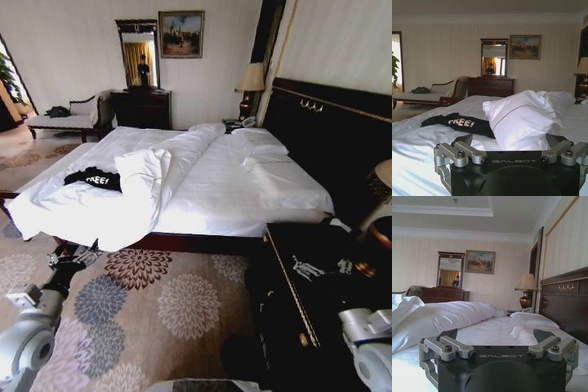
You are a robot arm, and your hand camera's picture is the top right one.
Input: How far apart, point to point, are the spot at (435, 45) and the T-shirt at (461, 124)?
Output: Roughly 13 feet.
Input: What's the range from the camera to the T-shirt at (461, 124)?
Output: Depth: 3 feet.
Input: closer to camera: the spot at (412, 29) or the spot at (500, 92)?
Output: The spot at (500, 92) is closer.
